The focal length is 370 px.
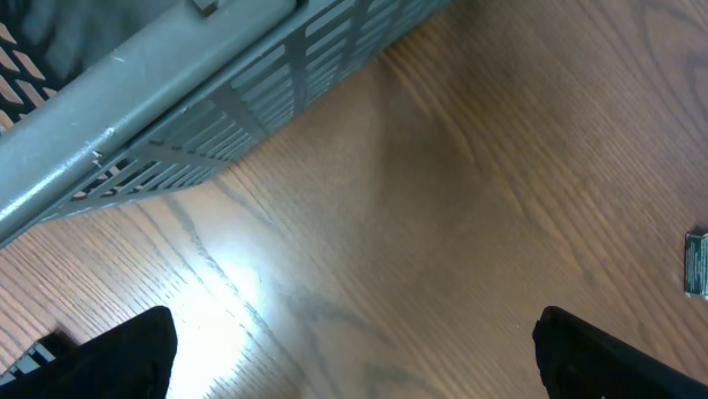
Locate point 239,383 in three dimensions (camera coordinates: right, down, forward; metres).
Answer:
(-0.109, 0.176, 0.355)

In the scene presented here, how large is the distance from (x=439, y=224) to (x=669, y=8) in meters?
0.341

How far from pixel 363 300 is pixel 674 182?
0.351 m

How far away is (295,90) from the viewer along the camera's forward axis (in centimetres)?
23.0

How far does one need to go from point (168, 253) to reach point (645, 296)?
0.485 m

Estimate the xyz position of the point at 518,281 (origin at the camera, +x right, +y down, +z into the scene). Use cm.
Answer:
(16.7, 8.3, 37.8)

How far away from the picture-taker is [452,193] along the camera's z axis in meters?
0.373

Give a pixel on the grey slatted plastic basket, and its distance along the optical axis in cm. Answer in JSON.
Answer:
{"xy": [212, 83], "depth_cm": 12.2}

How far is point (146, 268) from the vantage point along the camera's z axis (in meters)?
0.348

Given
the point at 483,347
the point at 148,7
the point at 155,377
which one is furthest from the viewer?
the point at 483,347

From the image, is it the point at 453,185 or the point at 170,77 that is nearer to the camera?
the point at 170,77

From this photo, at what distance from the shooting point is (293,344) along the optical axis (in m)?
0.359

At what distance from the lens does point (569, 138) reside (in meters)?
0.385

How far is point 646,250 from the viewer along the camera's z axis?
15.34 inches

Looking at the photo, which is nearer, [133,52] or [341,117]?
[133,52]

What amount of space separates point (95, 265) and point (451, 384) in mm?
360

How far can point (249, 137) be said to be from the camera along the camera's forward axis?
27.0cm

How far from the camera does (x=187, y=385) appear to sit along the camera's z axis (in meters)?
0.351
